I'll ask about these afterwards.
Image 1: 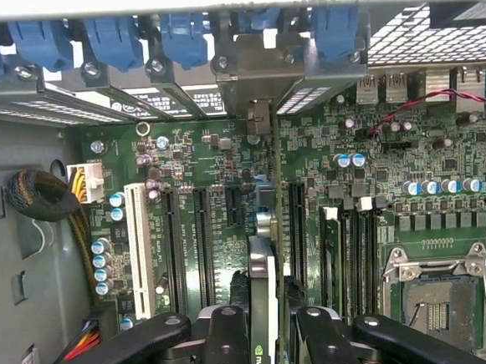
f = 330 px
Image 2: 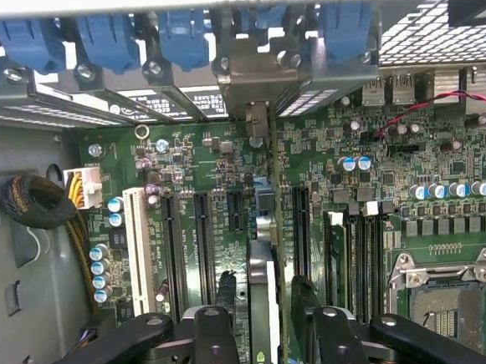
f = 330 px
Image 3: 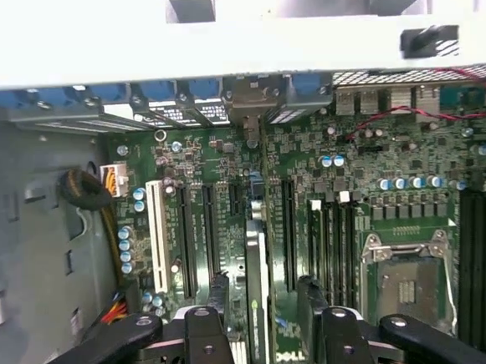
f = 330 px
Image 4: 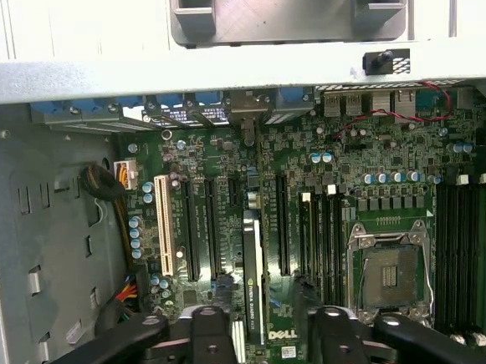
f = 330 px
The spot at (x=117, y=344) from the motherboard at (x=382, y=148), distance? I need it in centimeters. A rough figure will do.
roughly 26 centimeters
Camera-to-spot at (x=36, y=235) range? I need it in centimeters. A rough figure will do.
roughly 18 centimeters
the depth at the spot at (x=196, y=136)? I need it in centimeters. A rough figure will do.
roughly 28 centimeters
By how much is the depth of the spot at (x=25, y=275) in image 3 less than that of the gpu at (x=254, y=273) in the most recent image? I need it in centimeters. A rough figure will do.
6 centimeters
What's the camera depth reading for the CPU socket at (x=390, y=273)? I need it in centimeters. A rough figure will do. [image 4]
roughly 30 centimeters
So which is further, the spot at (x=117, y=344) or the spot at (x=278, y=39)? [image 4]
the spot at (x=278, y=39)
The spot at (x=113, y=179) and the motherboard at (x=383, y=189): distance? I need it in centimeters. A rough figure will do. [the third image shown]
roughly 21 centimeters
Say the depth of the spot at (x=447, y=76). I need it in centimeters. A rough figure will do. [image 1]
roughly 18 centimeters
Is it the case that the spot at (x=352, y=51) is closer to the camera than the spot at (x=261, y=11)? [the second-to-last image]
yes
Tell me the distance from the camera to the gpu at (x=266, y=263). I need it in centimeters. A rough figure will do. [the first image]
roughly 13 centimeters
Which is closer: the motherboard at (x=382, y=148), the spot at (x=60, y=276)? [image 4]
the spot at (x=60, y=276)
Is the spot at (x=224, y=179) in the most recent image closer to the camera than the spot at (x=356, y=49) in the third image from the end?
no
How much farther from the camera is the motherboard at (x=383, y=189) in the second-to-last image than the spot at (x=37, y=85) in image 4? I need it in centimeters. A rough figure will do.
13 centimeters
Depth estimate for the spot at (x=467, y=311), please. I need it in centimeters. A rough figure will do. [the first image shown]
roughly 22 centimeters
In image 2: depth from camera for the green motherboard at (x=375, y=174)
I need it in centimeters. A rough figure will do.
roughly 21 centimeters
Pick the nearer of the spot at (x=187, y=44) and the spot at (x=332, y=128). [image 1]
the spot at (x=187, y=44)
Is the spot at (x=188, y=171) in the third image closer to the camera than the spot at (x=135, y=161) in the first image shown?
no
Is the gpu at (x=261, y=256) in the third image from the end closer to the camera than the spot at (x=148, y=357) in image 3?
no
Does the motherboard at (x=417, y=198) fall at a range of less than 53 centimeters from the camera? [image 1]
yes
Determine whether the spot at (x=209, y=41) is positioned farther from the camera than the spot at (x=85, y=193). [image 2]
no
